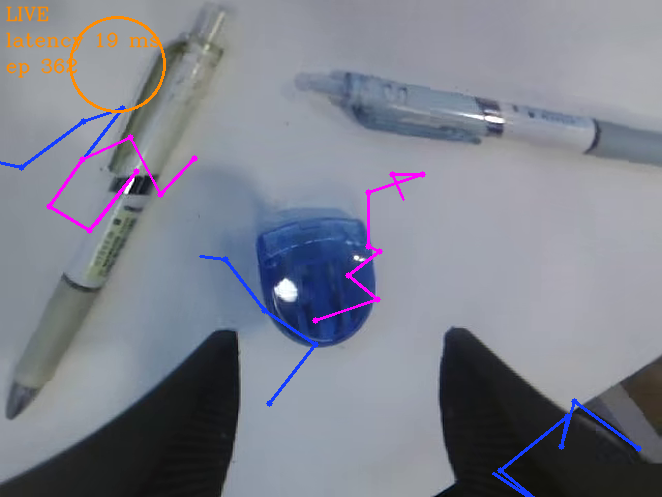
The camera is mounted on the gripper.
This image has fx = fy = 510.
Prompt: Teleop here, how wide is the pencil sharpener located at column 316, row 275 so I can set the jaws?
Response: ~0.036 m

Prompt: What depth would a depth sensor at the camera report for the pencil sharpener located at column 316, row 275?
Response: ~0.160 m

